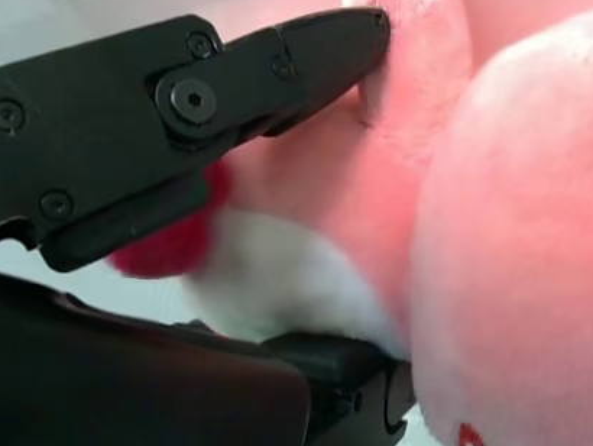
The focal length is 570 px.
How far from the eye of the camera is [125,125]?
0.260 feet

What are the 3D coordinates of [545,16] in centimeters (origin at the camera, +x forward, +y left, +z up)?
(13.1, -5.8, 4.8)

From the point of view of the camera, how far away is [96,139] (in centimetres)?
7.7

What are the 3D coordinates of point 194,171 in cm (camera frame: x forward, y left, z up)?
(8.8, 1.5, 0.8)

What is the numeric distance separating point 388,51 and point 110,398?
79 millimetres

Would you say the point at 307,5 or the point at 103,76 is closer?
the point at 103,76

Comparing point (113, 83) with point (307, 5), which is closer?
point (113, 83)

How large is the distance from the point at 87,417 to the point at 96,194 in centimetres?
2.9

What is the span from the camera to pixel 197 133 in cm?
8.4

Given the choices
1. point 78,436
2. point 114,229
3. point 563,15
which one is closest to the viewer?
point 78,436

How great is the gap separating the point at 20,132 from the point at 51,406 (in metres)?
0.03

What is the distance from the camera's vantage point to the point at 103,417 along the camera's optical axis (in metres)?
0.06

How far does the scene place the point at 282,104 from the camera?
92 mm

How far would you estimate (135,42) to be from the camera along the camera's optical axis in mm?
81

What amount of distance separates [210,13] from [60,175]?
0.10 metres

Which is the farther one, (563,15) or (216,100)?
(563,15)

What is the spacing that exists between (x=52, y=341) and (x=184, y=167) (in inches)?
1.28

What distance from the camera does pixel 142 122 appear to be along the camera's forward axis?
0.08 meters

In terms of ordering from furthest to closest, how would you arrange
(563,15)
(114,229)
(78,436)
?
(563,15) → (114,229) → (78,436)

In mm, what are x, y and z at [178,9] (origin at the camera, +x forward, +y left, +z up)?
(164, 33, 60)

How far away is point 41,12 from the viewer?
0.18 m

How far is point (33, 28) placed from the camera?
188mm
